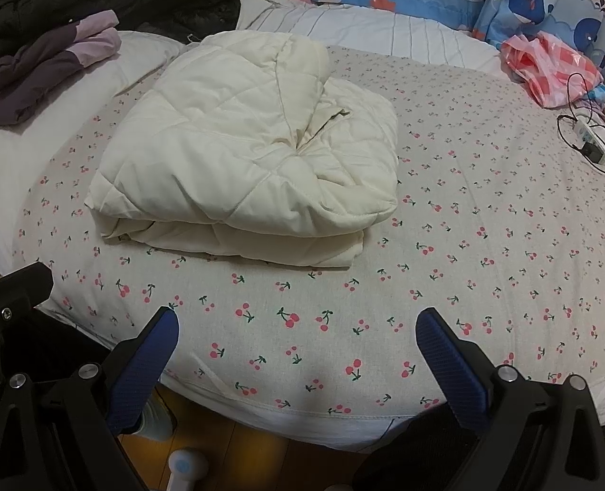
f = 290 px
Please tell me the depth of the surface at column 452, row 212 as seen from the camera.
324 mm
How far into the scene is the bed cover at column 486, row 228, counting from the camera?
308 mm
Of the two, the surface at column 404, row 119 and the surface at column 451, row 70, which one is farther back?
the surface at column 451, row 70
What's the distance to the surface at column 322, row 57 from the camera position?
283 mm
how much behind the surface at column 517, row 294 is the surface at column 446, row 83
295 mm
